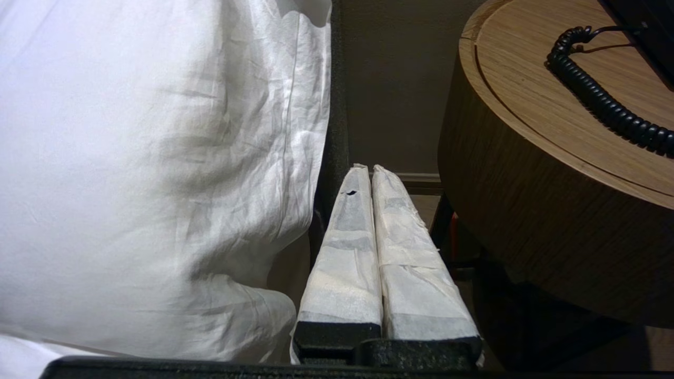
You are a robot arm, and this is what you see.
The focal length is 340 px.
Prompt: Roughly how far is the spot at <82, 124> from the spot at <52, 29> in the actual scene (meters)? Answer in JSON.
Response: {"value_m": 0.083}

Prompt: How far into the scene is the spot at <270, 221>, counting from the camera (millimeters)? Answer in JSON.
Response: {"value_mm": 253}

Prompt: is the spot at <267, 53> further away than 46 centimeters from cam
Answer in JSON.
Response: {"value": false}

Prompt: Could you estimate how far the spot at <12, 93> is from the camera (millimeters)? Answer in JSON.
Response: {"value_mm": 203}

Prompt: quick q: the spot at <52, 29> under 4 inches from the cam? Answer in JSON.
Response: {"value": false}

